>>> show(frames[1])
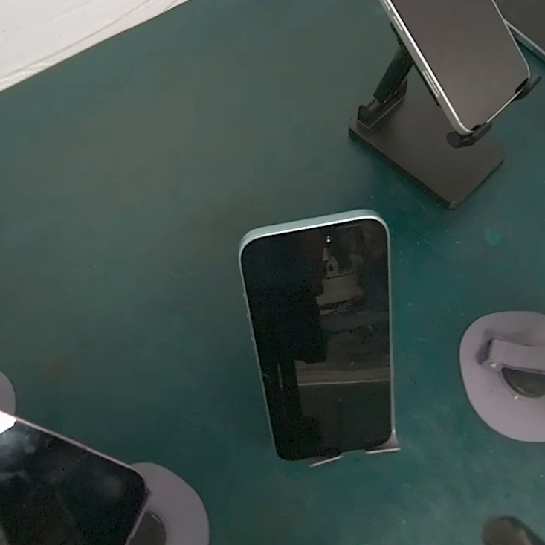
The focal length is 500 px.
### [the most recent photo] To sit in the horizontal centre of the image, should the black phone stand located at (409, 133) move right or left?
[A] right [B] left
B

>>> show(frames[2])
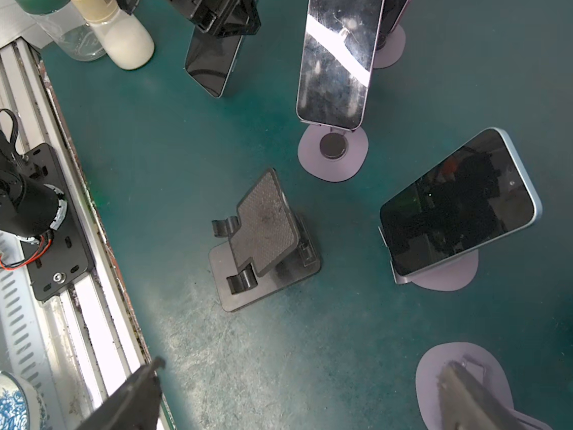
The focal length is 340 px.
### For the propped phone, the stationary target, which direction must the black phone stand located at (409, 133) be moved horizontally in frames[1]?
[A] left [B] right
A

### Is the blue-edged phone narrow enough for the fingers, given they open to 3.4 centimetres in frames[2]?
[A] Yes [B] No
B

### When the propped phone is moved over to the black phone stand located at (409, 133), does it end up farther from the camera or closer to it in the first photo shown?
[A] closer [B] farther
B

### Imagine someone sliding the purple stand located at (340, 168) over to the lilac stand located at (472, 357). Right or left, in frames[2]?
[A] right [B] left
A

